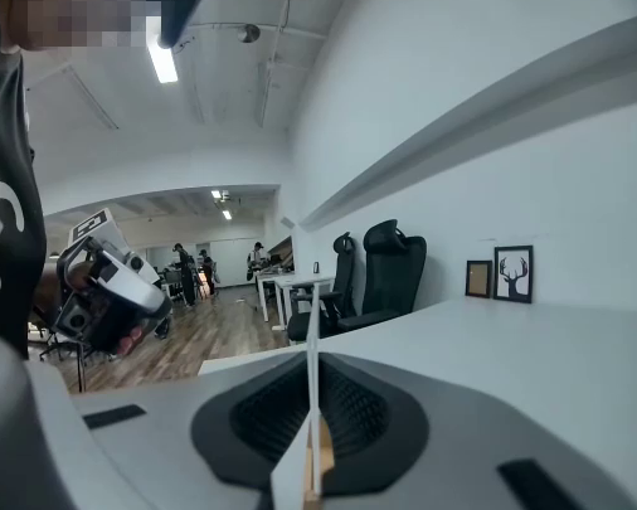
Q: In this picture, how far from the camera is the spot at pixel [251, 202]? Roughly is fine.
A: 14ft
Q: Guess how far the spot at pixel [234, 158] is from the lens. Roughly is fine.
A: 8ft
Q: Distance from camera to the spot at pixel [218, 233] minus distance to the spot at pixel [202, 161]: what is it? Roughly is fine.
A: 8ft
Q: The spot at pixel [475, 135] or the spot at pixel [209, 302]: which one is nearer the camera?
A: the spot at pixel [475, 135]
